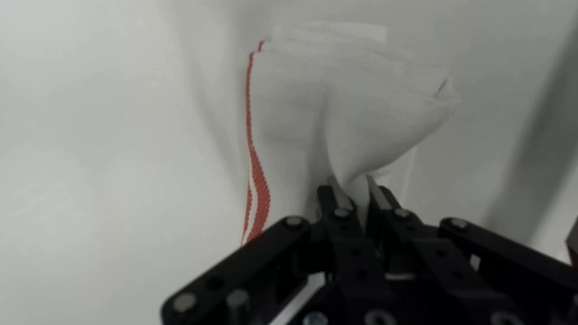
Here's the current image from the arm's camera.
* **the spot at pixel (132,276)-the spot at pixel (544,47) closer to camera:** The spot at pixel (544,47).
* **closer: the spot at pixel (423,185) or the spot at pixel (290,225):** The spot at pixel (290,225).
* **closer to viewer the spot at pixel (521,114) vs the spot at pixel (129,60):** The spot at pixel (521,114).
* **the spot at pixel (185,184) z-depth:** 217 mm.
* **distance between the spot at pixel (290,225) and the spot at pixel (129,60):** 159 mm.
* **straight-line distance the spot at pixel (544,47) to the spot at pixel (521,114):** 33 mm.
